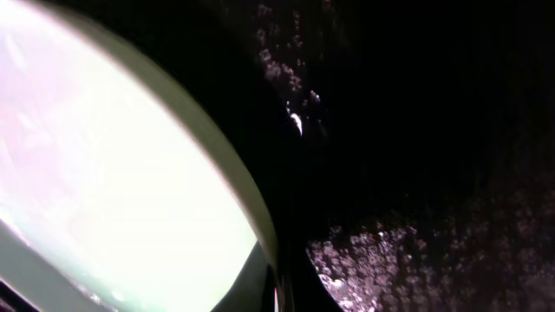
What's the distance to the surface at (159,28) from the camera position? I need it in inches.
About 2.9 in.
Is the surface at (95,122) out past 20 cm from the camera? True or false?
False.
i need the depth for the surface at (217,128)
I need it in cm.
About 7.9 cm.
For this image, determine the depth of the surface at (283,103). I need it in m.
About 0.074 m.
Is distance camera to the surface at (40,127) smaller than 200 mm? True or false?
True.
